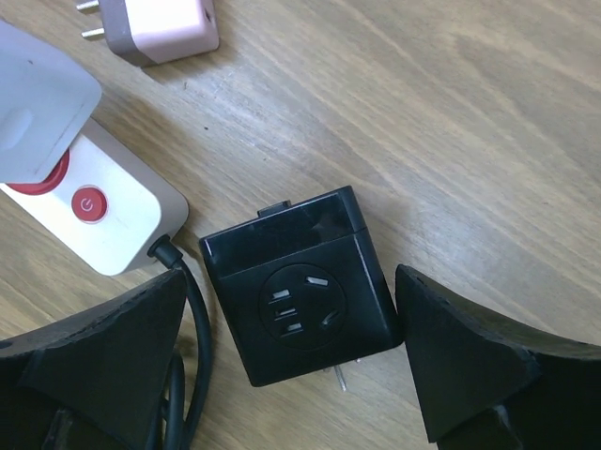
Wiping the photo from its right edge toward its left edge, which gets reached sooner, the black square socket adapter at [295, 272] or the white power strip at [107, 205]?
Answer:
the black square socket adapter
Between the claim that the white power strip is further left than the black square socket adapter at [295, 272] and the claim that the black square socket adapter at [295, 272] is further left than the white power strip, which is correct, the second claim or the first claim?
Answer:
the first claim
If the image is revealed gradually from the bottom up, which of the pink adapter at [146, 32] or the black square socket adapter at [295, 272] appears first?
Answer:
the black square socket adapter
